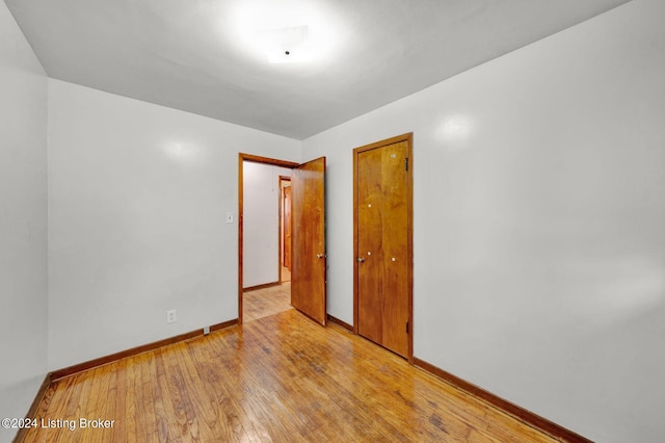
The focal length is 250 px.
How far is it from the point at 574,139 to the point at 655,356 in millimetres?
1190

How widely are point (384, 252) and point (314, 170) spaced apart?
4.64 feet

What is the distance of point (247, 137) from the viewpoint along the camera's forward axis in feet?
10.3

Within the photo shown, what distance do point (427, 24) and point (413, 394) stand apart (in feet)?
8.18

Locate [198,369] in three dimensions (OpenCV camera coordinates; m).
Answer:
(-1.17, 1.29, 2.15)

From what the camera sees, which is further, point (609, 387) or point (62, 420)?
point (62, 420)

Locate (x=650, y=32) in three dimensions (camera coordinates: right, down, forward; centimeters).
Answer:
(161, -95, 125)

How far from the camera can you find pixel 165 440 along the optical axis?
147cm

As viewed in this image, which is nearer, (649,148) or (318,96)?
(649,148)

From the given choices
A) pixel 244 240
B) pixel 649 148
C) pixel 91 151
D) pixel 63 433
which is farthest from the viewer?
pixel 244 240

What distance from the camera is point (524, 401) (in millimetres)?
1623

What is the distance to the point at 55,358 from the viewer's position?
78.6 inches

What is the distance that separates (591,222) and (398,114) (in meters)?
1.65

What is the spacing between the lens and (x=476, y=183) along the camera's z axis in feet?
6.10

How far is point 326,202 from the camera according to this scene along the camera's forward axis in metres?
3.23

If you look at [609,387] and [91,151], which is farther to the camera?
[91,151]

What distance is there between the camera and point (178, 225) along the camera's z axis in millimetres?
2633

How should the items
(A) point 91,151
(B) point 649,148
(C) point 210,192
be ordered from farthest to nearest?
(C) point 210,192, (A) point 91,151, (B) point 649,148

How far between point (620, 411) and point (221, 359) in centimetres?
278

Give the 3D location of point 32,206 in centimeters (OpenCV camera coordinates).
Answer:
(-206, -10, 170)

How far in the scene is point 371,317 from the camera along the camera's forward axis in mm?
2617

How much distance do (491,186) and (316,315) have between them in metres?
2.40

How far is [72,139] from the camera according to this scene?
2.08m
